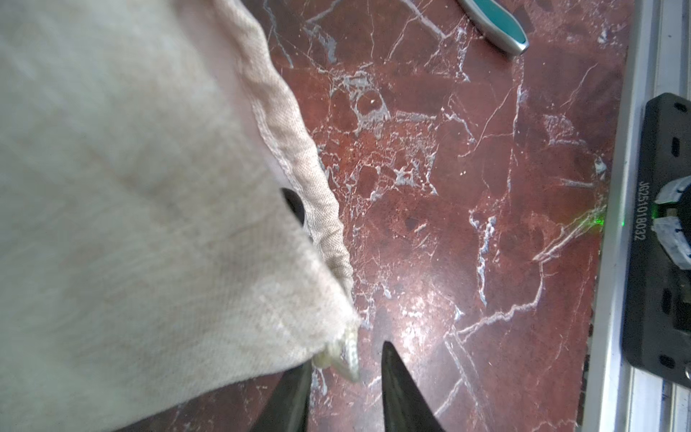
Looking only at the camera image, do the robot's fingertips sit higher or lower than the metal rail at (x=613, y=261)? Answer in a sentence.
In the camera image, the robot's fingertips appear lower than the metal rail at (x=613, y=261).

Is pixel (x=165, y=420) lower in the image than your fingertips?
Yes.

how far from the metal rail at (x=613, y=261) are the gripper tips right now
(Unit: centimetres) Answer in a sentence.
Right now, the metal rail at (x=613, y=261) is 21.0cm from the gripper tips.

